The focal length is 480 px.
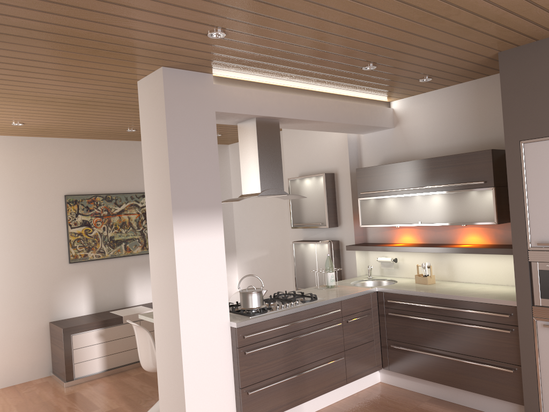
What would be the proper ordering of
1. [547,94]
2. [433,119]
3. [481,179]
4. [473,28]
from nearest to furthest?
[473,28] < [547,94] < [481,179] < [433,119]

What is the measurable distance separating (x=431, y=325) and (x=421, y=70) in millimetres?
2086

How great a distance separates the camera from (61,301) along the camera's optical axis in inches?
215

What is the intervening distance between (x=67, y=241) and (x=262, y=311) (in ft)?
10.0

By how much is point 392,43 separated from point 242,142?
1.44 metres

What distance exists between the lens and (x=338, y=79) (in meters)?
3.82

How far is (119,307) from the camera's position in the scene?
19.4 ft

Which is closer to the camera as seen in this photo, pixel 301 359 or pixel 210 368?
pixel 210 368

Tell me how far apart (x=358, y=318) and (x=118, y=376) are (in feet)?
9.06

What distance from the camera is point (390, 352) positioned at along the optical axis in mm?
4316

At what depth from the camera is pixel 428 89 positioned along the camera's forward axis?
14.4 feet

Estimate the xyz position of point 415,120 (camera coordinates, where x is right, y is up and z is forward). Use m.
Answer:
(1.38, 0.83, 4.63)

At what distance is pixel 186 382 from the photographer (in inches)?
126

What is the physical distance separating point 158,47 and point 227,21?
1.76ft

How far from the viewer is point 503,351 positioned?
11.6 ft

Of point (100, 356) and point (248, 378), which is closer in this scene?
point (248, 378)

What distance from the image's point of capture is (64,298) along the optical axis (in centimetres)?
550

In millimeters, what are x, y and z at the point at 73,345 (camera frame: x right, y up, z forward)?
(-2121, -1475, 5022)

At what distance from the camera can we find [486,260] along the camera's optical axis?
4163 millimetres

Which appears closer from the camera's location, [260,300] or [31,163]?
[260,300]

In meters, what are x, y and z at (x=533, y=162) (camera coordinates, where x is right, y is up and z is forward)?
(1.78, 0.30, 3.27)

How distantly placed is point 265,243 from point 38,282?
2812 millimetres

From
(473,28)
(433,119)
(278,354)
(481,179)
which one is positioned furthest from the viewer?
(433,119)
